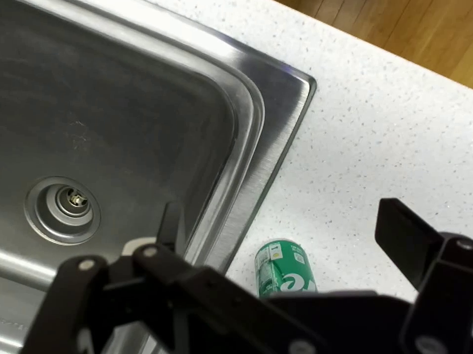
Planning a pinch grasp: is the drain at (61, 205) narrower than the 82 mm finger gap? (Y/N)
Answer: N.
Need depth of the basin from the camera. Measure in mm. Just the number.
Answer: 466
So how far away from us is the drain at (61, 205) in this picture in mm? Just the number.
Answer: 537
